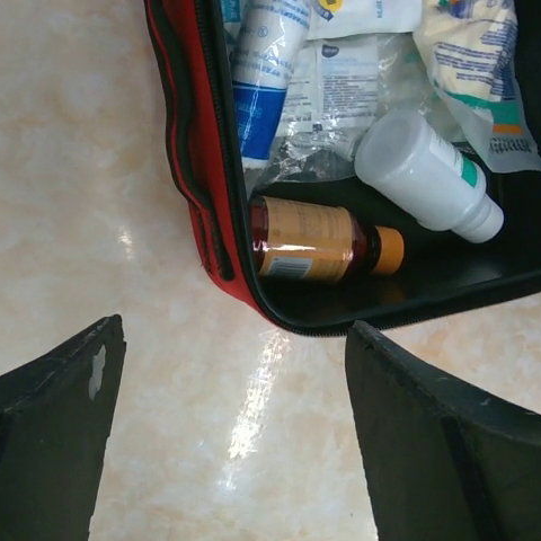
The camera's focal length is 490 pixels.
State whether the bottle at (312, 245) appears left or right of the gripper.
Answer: right
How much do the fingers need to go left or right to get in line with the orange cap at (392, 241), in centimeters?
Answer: right by 9 centimeters
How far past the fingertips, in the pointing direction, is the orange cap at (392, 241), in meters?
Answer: 0.11 meters
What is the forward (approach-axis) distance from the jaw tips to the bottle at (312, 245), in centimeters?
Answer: 9 centimeters
